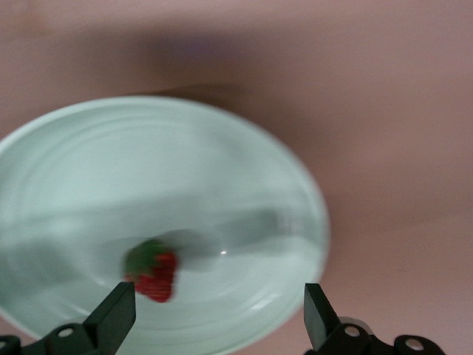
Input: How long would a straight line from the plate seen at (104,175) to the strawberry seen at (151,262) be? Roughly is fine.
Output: Somewhere around 2 inches.
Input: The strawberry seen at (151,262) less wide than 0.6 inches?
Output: no
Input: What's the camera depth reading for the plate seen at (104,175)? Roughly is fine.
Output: It's about 6 inches away.
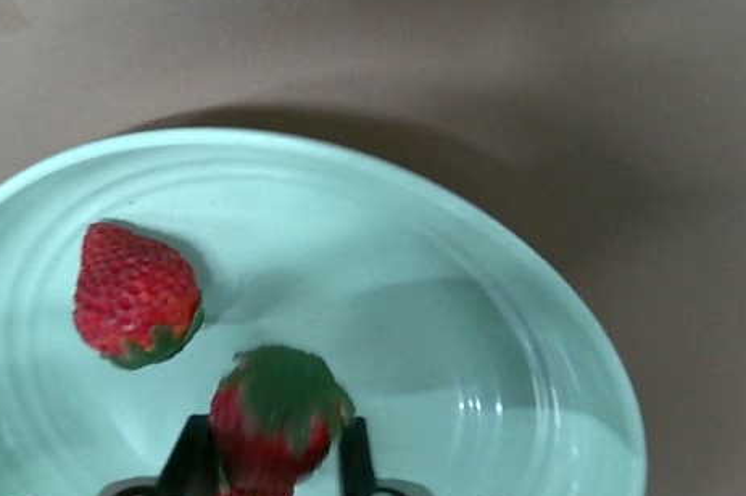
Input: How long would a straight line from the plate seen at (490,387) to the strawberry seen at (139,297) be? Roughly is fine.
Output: Somewhere around 4 inches.
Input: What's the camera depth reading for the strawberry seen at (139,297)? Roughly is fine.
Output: It's about 6 inches away.
